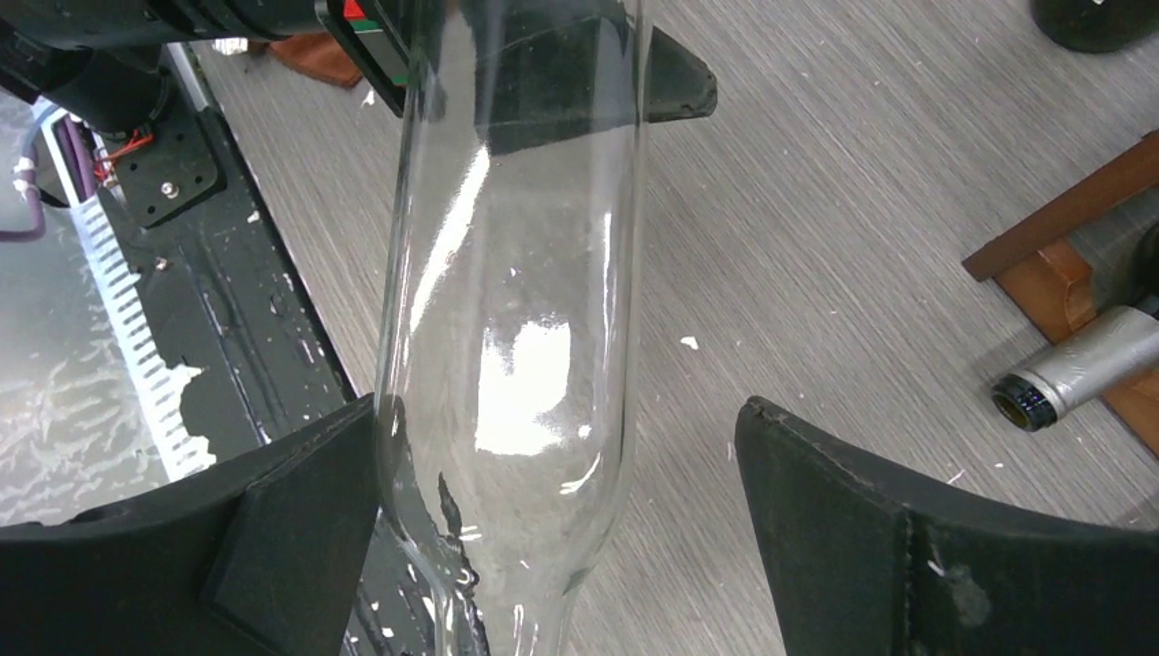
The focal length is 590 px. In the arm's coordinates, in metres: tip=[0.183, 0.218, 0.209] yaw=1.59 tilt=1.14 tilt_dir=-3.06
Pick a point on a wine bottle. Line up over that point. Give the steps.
Wine bottle: pixel (1109, 351)
Where the gripper would land: (560, 406)
Offset right in the image ≈ 0.232 m
Offset up in the image ≈ 0.038 m
Image right, in the arm's axes = (cos(yaw), sin(yaw)) = (cos(1.59), sin(1.59)) = (-0.019, 1.000)
Image up, in the arm's axes = (-sin(yaw), cos(yaw)) = (-1.000, -0.019)
Move = offset right * image right + offset up * image up = 0.232 * (-0.019, 1.000) + 0.038 * (-1.000, -0.019) = (-0.042, 0.231) m
Goal = tip + move = (0.183, 0.218) + (-0.042, 0.231) = (0.141, 0.449) m
Length of the move = sqrt((-0.042)^2 + 0.231^2) = 0.235 m
Already lined up (within 0.02 m)? 0.235 >= 0.02, so no
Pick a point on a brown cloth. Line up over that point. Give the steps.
Brown cloth: pixel (312, 55)
Where the gripper would land: (560, 406)
Offset right in the image ≈ -0.209 m
Offset up in the image ≈ 0.282 m
Image right, in the arm's axes = (cos(yaw), sin(yaw)) = (cos(1.59), sin(1.59)) = (-0.019, 1.000)
Image up, in the arm's axes = (-sin(yaw), cos(yaw)) = (-1.000, -0.019)
Move = offset right * image right + offset up * image up = -0.209 * (-0.019, 1.000) + 0.282 * (-1.000, -0.019) = (-0.278, -0.214) m
Goal = tip + move = (0.183, 0.218) + (-0.278, -0.214) = (-0.095, 0.004) m
Length of the move = sqrt((-0.278)^2 + (-0.214)^2) = 0.351 m
Already lined up (within 0.02 m)? 0.351 >= 0.02, so no
